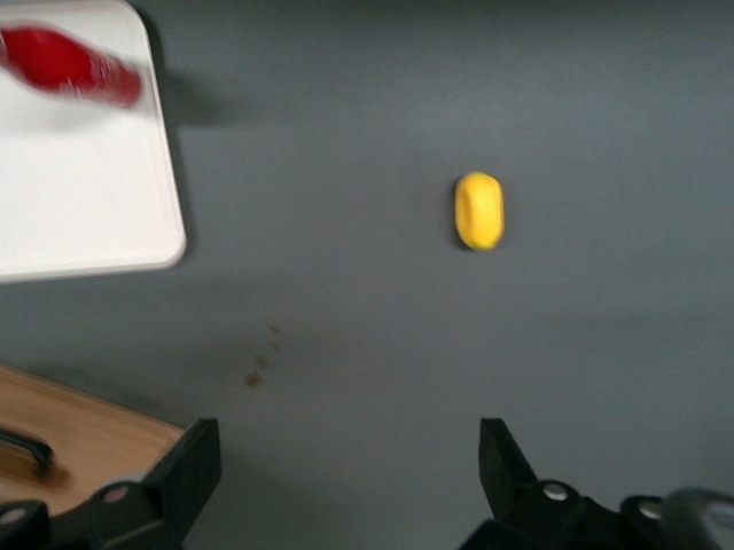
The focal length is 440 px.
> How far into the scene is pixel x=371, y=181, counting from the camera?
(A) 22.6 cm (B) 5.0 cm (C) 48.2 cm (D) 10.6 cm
C
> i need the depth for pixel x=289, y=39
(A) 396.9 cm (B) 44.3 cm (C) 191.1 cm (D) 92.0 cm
B
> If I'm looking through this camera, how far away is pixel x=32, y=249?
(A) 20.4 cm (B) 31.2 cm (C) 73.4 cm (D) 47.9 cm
D
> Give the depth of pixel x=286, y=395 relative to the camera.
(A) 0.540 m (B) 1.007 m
A
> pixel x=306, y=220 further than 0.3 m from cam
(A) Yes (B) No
A
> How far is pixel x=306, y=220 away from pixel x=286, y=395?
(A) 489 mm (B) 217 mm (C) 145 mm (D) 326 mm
B
